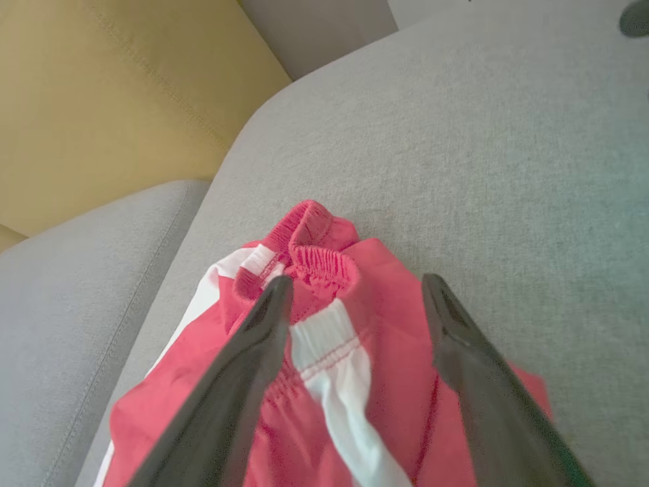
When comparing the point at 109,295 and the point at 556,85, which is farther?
the point at 109,295

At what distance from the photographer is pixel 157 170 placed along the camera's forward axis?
0.69 meters

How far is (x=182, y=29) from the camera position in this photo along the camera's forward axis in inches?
21.80

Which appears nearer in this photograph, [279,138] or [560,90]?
[560,90]

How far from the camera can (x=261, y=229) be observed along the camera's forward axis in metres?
0.32

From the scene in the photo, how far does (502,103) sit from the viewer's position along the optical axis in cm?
25.5

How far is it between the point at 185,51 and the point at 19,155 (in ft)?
1.82

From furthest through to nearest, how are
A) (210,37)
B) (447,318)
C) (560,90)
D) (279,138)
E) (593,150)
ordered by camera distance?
(210,37) > (279,138) > (560,90) > (593,150) > (447,318)

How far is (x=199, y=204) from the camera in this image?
594 millimetres

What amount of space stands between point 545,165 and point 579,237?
0.06m

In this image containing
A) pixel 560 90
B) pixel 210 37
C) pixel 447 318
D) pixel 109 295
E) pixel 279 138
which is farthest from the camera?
pixel 210 37

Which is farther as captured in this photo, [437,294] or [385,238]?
[385,238]

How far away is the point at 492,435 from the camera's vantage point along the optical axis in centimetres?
6.0

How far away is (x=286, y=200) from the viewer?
328 millimetres

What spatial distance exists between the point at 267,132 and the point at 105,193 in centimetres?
58.0

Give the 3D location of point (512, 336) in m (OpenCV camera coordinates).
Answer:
(0.092, 0.046, 0.152)

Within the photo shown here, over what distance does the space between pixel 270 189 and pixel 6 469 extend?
474 mm

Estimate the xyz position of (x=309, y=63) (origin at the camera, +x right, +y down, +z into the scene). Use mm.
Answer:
(-33, -405, 762)

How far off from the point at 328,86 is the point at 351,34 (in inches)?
13.54

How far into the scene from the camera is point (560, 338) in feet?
0.47

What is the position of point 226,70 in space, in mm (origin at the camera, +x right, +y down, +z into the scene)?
(-175, -309, 616)

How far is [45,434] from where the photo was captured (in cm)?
40.1

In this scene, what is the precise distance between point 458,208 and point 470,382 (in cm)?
16.3
